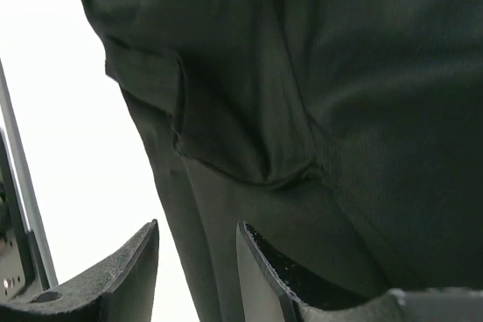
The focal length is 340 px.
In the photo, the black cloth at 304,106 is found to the right of the gripper.
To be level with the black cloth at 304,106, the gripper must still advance 4.4 cm.
